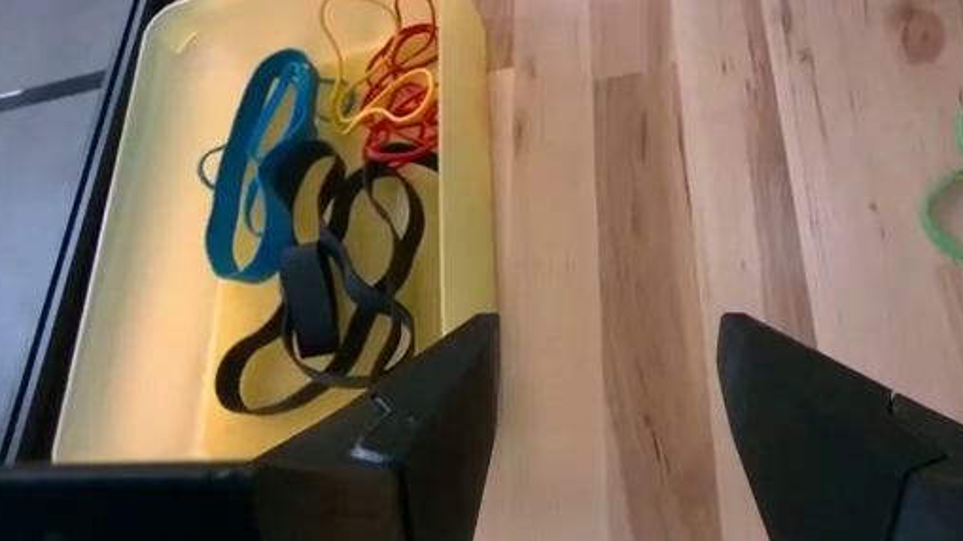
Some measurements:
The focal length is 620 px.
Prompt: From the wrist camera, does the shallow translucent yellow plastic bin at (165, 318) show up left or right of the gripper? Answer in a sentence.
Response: It's left for the shallow translucent yellow plastic bin at (165, 318).

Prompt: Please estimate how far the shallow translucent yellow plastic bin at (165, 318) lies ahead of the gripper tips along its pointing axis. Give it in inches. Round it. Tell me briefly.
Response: The shallow translucent yellow plastic bin at (165, 318): 7 in.

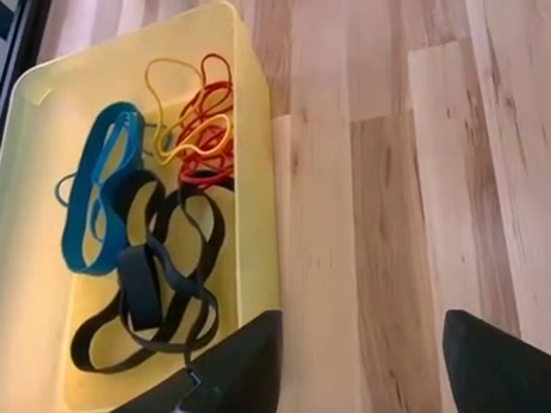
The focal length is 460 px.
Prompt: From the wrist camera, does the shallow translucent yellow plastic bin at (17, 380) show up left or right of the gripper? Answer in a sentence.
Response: It's left for the shallow translucent yellow plastic bin at (17, 380).

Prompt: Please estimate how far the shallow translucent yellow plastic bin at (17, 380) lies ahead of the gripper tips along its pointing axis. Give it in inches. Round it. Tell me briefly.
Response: The shallow translucent yellow plastic bin at (17, 380): 6 in.

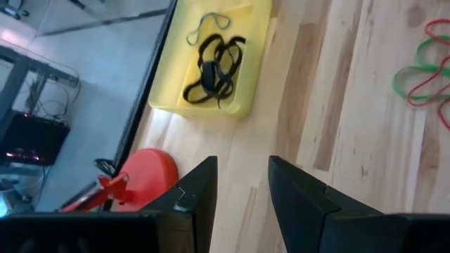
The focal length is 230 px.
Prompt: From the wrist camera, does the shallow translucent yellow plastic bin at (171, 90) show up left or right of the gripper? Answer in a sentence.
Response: It's left for the shallow translucent yellow plastic bin at (171, 90).

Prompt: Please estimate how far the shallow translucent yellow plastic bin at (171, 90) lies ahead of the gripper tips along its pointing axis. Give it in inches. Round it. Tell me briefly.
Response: The shallow translucent yellow plastic bin at (171, 90): 14 in.

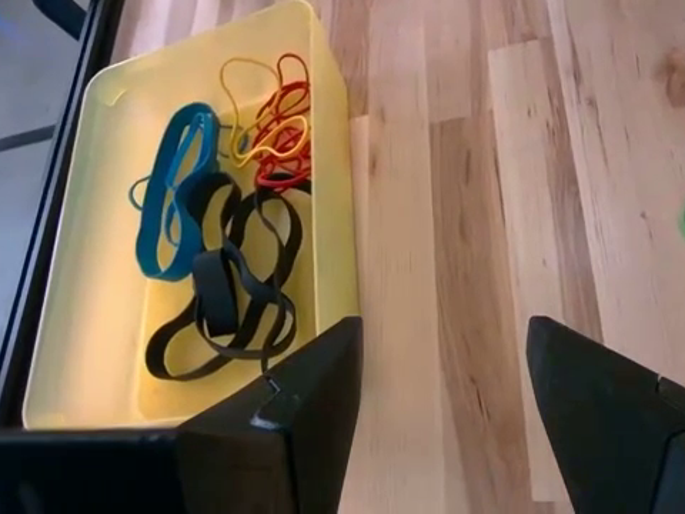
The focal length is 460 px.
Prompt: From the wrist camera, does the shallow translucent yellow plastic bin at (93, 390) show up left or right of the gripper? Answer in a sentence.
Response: It's left for the shallow translucent yellow plastic bin at (93, 390).

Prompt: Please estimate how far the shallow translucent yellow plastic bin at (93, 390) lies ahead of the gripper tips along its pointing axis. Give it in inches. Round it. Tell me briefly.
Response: The shallow translucent yellow plastic bin at (93, 390): 6 in.

